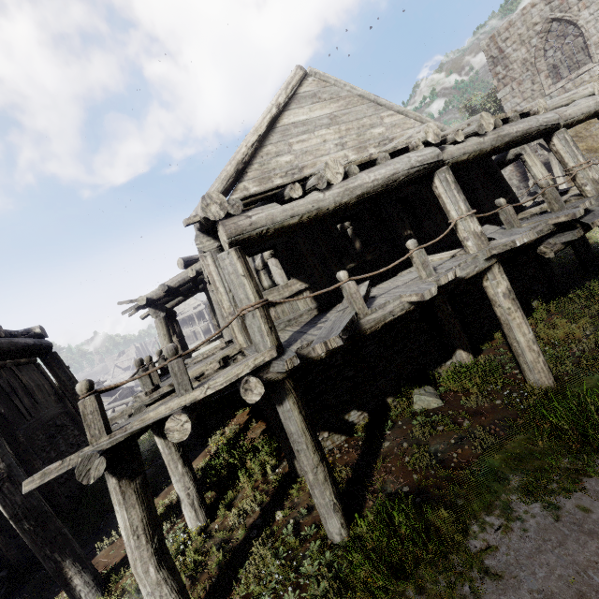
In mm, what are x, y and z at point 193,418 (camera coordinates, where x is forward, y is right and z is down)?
(3869, -1372, 1542)

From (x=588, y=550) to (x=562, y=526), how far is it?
10.8 inches

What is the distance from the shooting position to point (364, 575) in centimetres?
365

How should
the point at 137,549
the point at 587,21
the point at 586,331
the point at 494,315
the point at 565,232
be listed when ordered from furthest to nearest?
the point at 587,21
the point at 494,315
the point at 586,331
the point at 565,232
the point at 137,549

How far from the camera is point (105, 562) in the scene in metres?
5.99

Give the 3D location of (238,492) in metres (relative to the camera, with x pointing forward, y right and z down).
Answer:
(6.59, -1.35, 4.25)

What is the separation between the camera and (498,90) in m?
17.5

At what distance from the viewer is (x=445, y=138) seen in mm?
6645

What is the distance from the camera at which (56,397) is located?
504 inches

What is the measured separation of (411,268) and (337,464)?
479 centimetres

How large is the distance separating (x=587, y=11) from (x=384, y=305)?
65.6 ft

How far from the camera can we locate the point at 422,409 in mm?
6707

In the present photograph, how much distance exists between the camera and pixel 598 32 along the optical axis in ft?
45.3

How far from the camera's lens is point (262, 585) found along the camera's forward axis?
4133mm

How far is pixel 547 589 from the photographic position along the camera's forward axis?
9.04ft

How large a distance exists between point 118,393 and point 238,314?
116 ft

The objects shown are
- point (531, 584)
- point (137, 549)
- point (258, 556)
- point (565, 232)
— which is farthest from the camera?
point (565, 232)

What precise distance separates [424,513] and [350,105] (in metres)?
9.42

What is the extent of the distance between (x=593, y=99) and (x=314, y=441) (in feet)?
35.5

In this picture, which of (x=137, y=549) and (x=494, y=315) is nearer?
(x=137, y=549)

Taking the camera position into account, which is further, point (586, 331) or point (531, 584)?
point (586, 331)

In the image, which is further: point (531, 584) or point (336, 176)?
point (336, 176)

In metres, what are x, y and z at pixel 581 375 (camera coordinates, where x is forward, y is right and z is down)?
(5.48, 5.16, 1.40)
